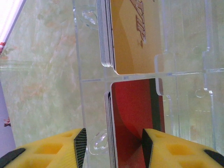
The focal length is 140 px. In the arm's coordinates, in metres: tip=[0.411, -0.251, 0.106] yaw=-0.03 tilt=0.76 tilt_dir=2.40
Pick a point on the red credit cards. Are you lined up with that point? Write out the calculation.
Red credit cards: pixel (131, 115)
Where the gripper would land if lowered straight down: (156, 106)
Offset right in the image ≈ 0.015 m, after correcting for the viewing angle (in raw pixels, the point is left of the landing spot)
Offset up in the image ≈ 0.010 m, after correcting for the viewing angle (in raw pixels, the point is below the landing spot)
Image right, in the arm's axes = (cos(yaw), sin(yaw)) = (cos(-0.03), sin(-0.03)) = (1.000, -0.030)
Image up, in the arm's axes = (-sin(yaw), cos(yaw)) = (0.030, 1.000)
Move = offset right * image right + offset up * image up = 0.015 * (1.000, -0.030) + 0.010 * (0.030, 1.000) = (0.015, 0.010) m
Target = tip + move = (0.411, -0.251) + (0.015, 0.010) = (0.426, -0.241) m
Length of the move = sqrt(0.015^2 + 0.010^2) = 0.018 m
Lined up (within 0.02 m)? 0.018 < 0.02, so yes
